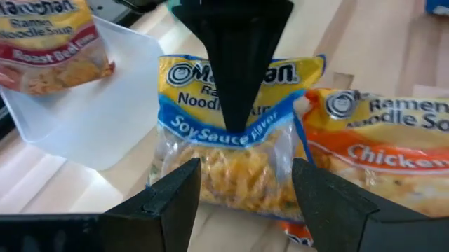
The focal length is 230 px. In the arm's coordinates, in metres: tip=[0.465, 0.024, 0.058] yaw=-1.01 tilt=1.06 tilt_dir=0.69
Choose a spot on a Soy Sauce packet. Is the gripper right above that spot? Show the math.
Soy Sauce packet: at (231, 168)
Going straight down, the gripper lands at: (253, 187)
Offset right in the image ≈ -0.011 m
Offset up in the image ≈ 0.011 m
Image right, in the arm's axes = (cos(yaw), sin(yaw)) = (cos(-1.01), sin(-1.01)) = (0.532, -0.847)
Image up, in the arm's axes = (-sin(yaw), cos(yaw)) = (0.847, 0.532)
Move = offset right * image right + offset up * image up = -0.011 * (0.532, -0.847) + 0.011 * (0.847, 0.532) = (0.003, 0.015) m
Goal = tip + move = (0.465, 0.024) + (0.003, 0.015) = (0.468, 0.039) m
Length of the move = sqrt(0.003^2 + 0.015^2) = 0.015 m
Lined up (within 0.02 m)? 0.015 < 0.02, so yes
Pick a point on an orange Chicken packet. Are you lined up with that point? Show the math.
Orange Chicken packet: at (379, 140)
Going straight down, the gripper lands at: (253, 187)
Offset right in the image ≈ 0.071 m
Offset up in the image ≈ 0.017 m
Image right, in the arm's axes = (cos(yaw), sin(yaw)) = (cos(-1.01), sin(-1.01)) = (0.532, -0.847)
Image up, in the arm's axes = (-sin(yaw), cos(yaw)) = (0.847, 0.532)
Move = offset right * image right + offset up * image up = 0.071 * (0.532, -0.847) + 0.017 * (0.847, 0.532) = (0.052, -0.051) m
Goal = tip + move = (0.465, 0.024) + (0.052, -0.051) = (0.517, -0.027) m
Length of the move = sqrt(0.052^2 + (-0.051)^2) = 0.073 m
Lined up (within 0.02 m)? 0.073 >= 0.02, so no
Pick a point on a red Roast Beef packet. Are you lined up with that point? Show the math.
Red Roast Beef packet: at (48, 42)
Going straight down, the gripper lands at: (253, 187)
Offset right in the image ≈ -0.204 m
Offset up in the image ≈ 0.170 m
Image right, in the arm's axes = (cos(yaw), sin(yaw)) = (cos(-1.01), sin(-1.01)) = (0.532, -0.847)
Image up, in the arm's axes = (-sin(yaw), cos(yaw)) = (0.847, 0.532)
Move = offset right * image right + offset up * image up = -0.204 * (0.532, -0.847) + 0.170 * (0.847, 0.532) = (0.035, 0.263) m
Goal = tip + move = (0.465, 0.024) + (0.035, 0.263) = (0.500, 0.287) m
Length of the move = sqrt(0.035^2 + 0.263^2) = 0.265 m
Lined up (within 0.02 m)? 0.265 >= 0.02, so no
